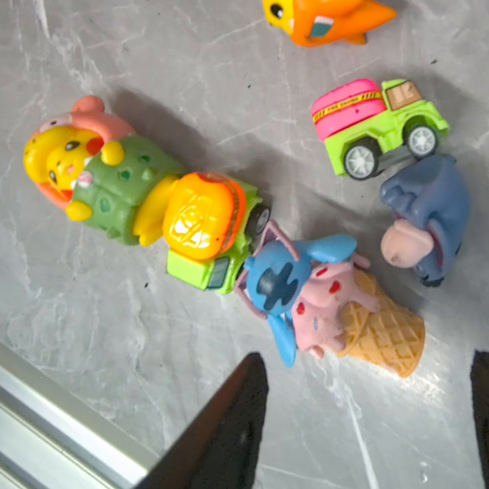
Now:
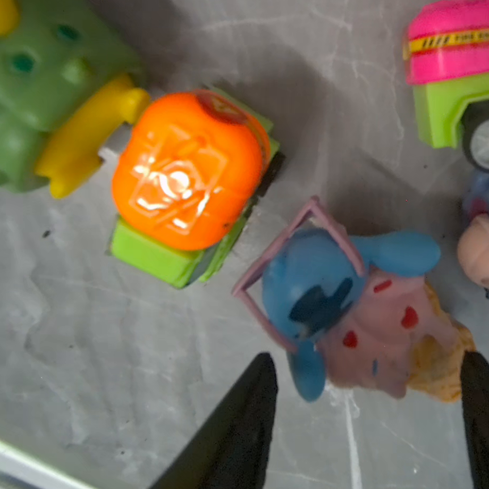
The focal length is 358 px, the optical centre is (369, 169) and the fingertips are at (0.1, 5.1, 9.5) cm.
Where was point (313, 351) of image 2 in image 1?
[281, 319]
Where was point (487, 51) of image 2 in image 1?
[347, 111]
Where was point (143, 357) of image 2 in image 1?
[202, 370]
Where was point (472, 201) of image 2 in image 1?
[391, 211]
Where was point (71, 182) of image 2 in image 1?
[150, 237]
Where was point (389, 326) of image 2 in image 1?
[322, 294]
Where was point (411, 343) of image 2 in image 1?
[338, 305]
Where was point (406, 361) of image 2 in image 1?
[336, 318]
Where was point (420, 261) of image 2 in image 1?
[342, 251]
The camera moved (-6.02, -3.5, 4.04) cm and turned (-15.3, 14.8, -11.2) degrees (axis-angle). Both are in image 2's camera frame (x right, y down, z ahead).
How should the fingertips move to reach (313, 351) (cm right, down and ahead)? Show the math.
Match in image 1: (281, 319)
Lens distortion: small
With the camera's turn undone = (281, 319) rotated by (15.3, -14.8, 11.2) degrees = (164, 197)
Parallax in y = 197 - 351 = -154 px
Pixels from centre = 197 - 169 = 28 px
Depth = (focal length * move down - pixels from centre * move ahead) / parallax = (358 * (-3.5) - 28 * 4.04) / (-154) = (-1253 - 113.12) / (-154) = -1366.12 / (-154) = 8.9 cm
Right of the camera: about -1.4 cm
Down from the camera: about 4.2 cm
From the fingertips = (right, down, depth) - fingertips = (-1.4, 4.2, 8.9) - (0.1, 5.1, 9.5) = (-1.5, -0.9, -0.6) cm
Between the fingers? maybe
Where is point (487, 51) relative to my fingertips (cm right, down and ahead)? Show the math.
Match in image 1: (347, 111)
Lens distortion: small
With the camera's turn undone = (347, 111) rotated by (15.3, -14.8, 11.2) degrees = (268, -13)
Parallax in x = 268 - 487 = -219 px
Pixels from centre = 268 - 369 = -101 px
Depth = (focal length * move right - pixels from centre * move ahead) / parallax = (358 * (-6.02) - (-101) * 4.04) / (-219) = (-2155.16 - (-408.04)) / (-219) = -1747.12 / (-219) = 8.0 cm
Right of the camera = (x - centre x) * depth / focal length = (487 - 369) * 8.0 / 358 = 2.6 cm
Down from the camera = (y - centre y) * depth / focal length = (51 - 169) * 8.0 / 358 = -2.6 cm
From the fingertips = (right, down, depth) - fingertips = (2.6, -2.6, 8.0) - (0.1, 5.1, 9.5) = (2.5, -7.7, -1.5) cm
Between the fingers? no
